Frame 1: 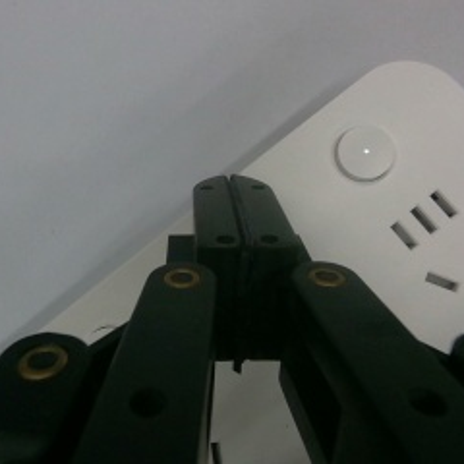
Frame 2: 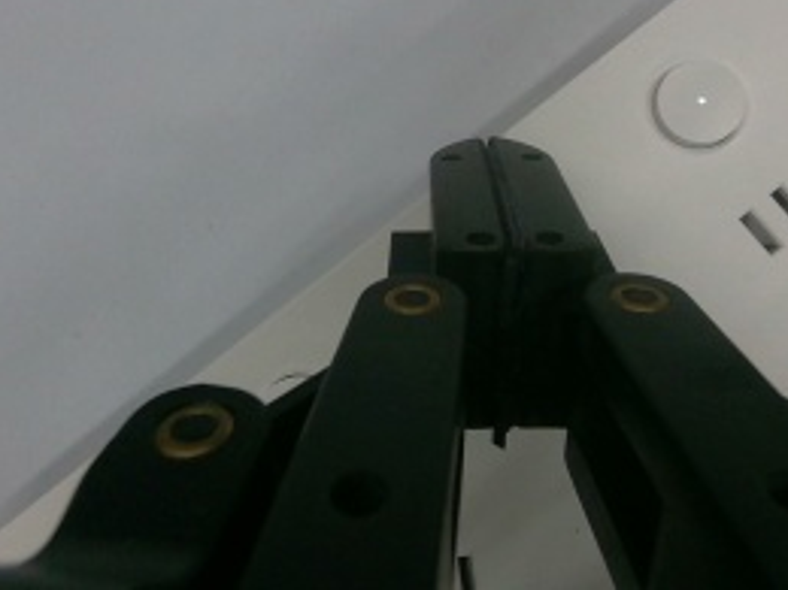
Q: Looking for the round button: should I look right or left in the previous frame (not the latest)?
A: right
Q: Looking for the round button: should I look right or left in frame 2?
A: right
